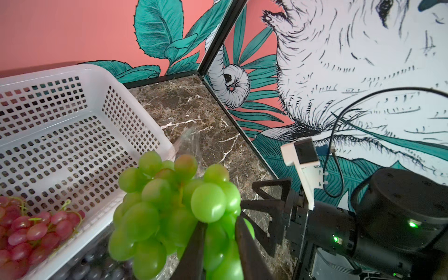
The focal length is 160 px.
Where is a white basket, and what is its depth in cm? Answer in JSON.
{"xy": [78, 130], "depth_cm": 35.0}
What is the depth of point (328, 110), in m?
0.489
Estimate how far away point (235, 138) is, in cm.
60.9
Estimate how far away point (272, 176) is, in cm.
62.0
